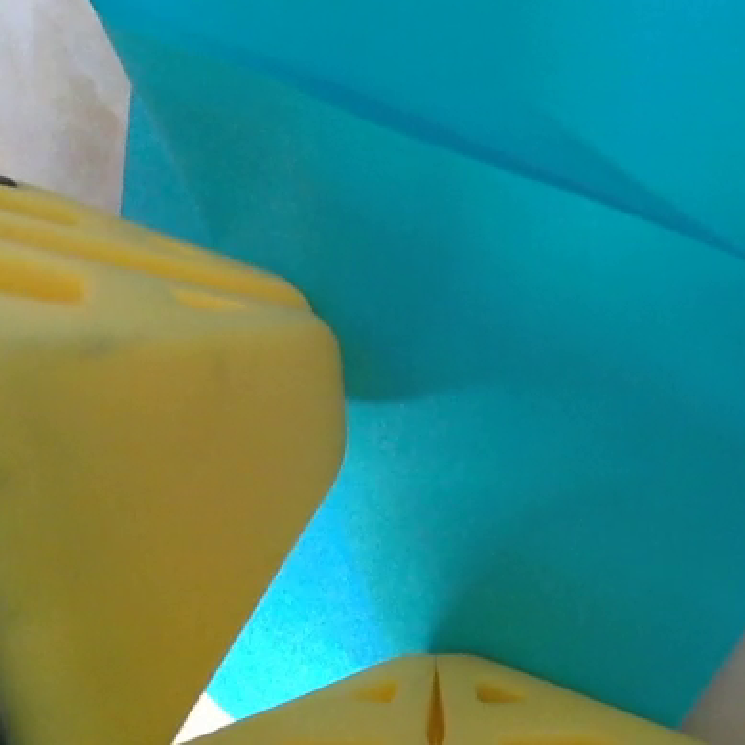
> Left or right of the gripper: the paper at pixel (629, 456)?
right
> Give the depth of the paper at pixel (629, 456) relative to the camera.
2.9 in
